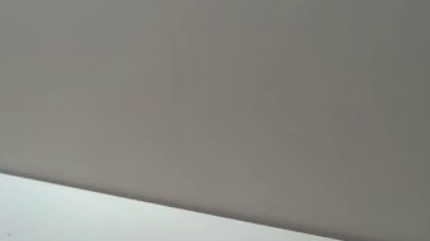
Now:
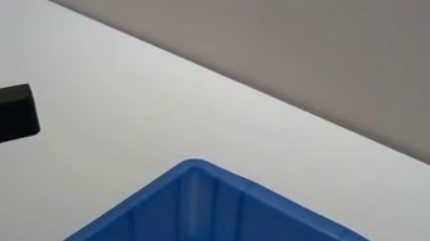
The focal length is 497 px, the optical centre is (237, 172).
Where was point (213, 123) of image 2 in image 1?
[67, 228]
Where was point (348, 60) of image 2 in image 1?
[174, 152]
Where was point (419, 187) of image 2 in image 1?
out of view
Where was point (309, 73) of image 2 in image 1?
[146, 169]
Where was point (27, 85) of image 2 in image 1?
out of view
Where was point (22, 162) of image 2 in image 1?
out of view
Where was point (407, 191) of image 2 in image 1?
out of view
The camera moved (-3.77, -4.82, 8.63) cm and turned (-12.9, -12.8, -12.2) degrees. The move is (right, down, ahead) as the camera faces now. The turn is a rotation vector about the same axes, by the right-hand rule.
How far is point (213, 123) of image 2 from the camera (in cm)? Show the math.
Same point in image 1: (67, 228)
Lens distortion: small
Without the rotation = (67, 228) rotated by (12.9, 12.8, 12.2) degrees = (187, 92)
Shift in y = 92 - 123 = -31 px
Pixels from centre = 92 - 172 = -80 px
Depth = (focal length * move down - pixels from centre * move ahead) / shift = (497 * (-4.82) - (-80) * 8.63) / (-31) = (-2395.54 - (-690.4)) / (-31) = -1705.14 / (-31) = 55.0 cm
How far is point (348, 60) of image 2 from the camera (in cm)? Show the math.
Same point in image 1: (174, 152)
Lens distortion: small
Without the rotation = (174, 152) rotated by (12.9, 12.8, 12.2) degrees = (303, 36)
Shift in x = 303 - 348 = -45 px
Pixels from centre = 303 - 237 = 66 px
Depth = (focal length * move right - pixels from centre * move ahead) / shift = (497 * (-3.77) - 66 * 8.63) / (-45) = (-1873.69 - 569.58) / (-45) = -2443.27 / (-45) = 54.3 cm
